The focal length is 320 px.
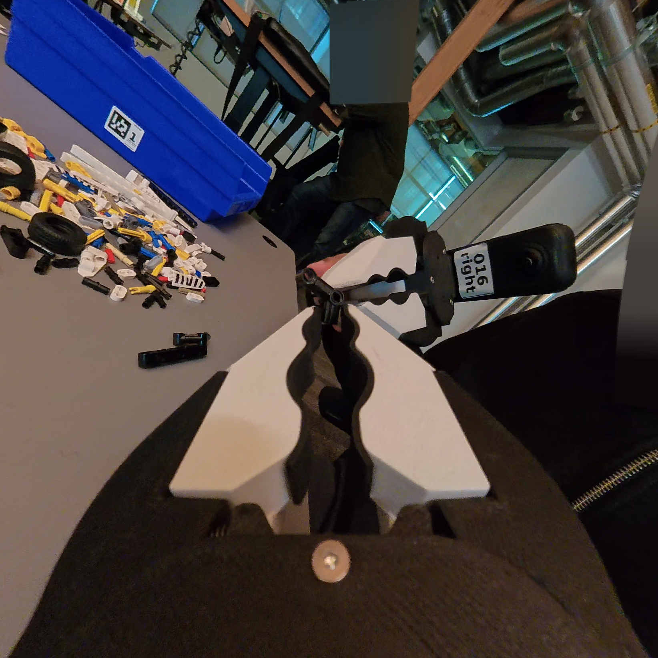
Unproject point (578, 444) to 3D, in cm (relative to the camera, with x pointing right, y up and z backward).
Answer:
(18.5, -8.6, -23.1)

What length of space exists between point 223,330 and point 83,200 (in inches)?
6.17

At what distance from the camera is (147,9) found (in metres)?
4.855

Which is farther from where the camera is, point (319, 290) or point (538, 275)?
point (538, 275)

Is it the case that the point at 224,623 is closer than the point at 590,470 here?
Yes

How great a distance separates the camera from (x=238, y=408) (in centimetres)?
8.2

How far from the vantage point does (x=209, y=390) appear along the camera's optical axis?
0.088 m

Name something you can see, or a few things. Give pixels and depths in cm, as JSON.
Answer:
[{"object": "table", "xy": [77, 414], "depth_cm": 15.7}]

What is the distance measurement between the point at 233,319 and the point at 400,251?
0.190 metres

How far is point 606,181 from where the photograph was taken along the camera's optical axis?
9.166ft

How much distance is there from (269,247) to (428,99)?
268.9cm

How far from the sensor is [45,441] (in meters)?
0.140

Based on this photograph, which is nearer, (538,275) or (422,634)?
(422,634)

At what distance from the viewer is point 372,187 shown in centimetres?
202.7

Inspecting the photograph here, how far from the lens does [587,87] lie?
7.367 feet

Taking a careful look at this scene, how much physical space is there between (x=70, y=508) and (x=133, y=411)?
2.24 inches

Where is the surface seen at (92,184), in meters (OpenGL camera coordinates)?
(-0.223, 0.136, -0.316)

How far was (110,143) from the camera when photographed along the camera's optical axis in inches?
16.65
